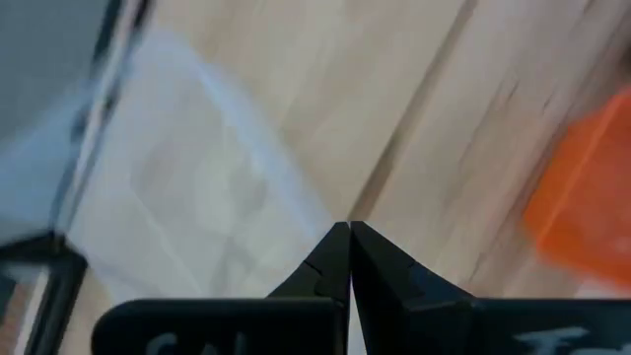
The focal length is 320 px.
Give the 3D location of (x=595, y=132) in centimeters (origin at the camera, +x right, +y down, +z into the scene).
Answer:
(16.9, -2.9, 19.2)

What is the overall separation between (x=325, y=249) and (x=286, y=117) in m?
0.17

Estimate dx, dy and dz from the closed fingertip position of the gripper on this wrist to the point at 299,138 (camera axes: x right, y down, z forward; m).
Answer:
(-0.024, -0.051, 0.129)

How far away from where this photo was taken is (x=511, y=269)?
0.26 metres

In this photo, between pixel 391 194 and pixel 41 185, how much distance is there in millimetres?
325

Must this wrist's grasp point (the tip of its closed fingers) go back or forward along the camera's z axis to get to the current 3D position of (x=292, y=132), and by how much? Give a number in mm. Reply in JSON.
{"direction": "forward", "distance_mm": 128}

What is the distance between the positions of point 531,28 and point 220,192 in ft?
0.89

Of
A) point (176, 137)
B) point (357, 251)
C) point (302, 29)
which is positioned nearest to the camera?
point (357, 251)

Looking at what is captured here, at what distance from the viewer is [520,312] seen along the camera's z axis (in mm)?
35

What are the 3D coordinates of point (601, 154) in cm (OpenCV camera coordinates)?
(21.4, -2.0, 23.9)

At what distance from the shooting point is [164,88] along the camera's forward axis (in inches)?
9.70

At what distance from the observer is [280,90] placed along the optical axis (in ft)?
0.76

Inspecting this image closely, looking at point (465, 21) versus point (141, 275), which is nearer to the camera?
point (465, 21)

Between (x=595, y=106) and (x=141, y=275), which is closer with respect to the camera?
(x=595, y=106)

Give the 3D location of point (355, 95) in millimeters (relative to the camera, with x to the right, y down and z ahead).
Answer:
(26, -61, 226)

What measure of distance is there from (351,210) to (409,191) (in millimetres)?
53

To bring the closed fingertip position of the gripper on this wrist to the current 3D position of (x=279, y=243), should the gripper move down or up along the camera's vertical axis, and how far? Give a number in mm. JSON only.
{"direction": "down", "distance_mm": 33}

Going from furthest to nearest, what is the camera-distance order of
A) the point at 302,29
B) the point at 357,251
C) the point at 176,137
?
the point at 176,137 → the point at 302,29 → the point at 357,251

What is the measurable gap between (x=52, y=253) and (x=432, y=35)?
14.72 inches

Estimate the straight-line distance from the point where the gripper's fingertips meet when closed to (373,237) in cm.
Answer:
1.9

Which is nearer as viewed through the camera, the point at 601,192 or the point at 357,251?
the point at 357,251

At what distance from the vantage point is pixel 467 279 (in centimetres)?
26.5

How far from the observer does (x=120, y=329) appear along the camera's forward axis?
0.04 metres

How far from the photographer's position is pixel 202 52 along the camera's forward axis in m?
0.24

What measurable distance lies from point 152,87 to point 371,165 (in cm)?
18.0

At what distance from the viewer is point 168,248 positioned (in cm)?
27.1

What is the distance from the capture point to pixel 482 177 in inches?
10.00
